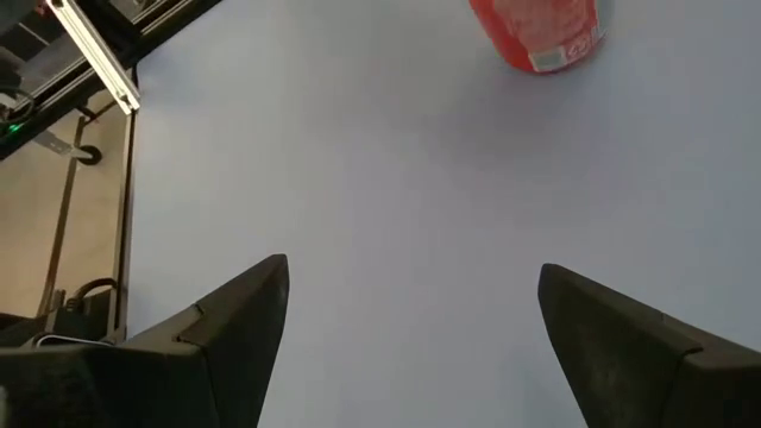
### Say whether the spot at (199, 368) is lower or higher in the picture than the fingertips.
In the picture, the spot at (199, 368) appears lower than the fingertips.

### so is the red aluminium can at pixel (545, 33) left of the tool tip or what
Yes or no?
no

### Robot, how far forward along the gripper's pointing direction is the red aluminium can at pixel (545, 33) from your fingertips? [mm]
Something like 118 mm.

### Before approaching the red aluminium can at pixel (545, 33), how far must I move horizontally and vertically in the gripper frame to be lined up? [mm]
Go 70 mm to the right and 74 mm up.

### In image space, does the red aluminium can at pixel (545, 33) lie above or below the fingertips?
In the 2D image, the red aluminium can at pixel (545, 33) is above the fingertips.

